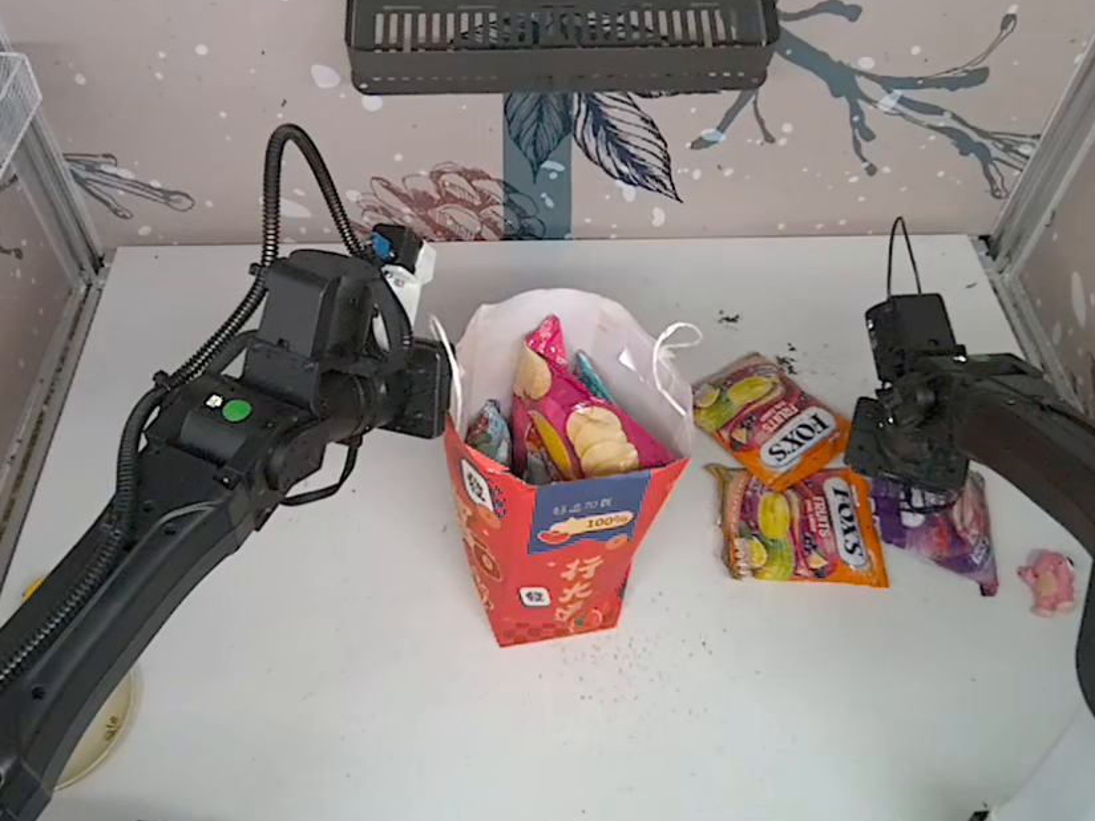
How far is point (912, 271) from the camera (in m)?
0.878
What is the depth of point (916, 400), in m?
0.705
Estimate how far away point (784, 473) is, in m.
0.985
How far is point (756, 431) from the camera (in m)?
1.014
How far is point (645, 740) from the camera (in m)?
0.856
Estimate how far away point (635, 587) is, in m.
0.947
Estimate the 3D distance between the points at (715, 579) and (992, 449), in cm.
35.8
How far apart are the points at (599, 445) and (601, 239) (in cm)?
51.6
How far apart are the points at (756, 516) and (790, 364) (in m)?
0.230
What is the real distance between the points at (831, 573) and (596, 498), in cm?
32.5
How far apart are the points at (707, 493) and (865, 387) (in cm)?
23.9
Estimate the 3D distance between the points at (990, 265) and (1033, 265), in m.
0.051
